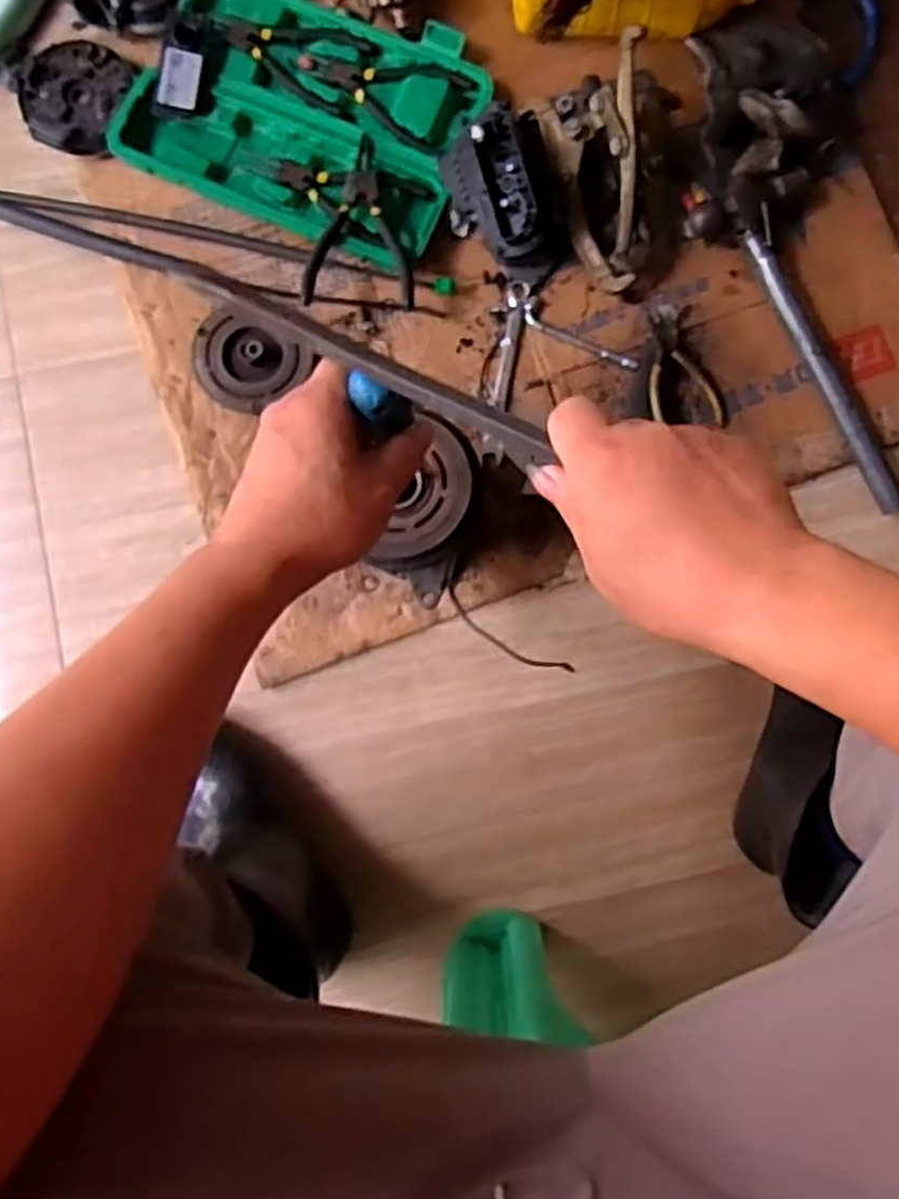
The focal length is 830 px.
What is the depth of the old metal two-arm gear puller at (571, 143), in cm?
73.2
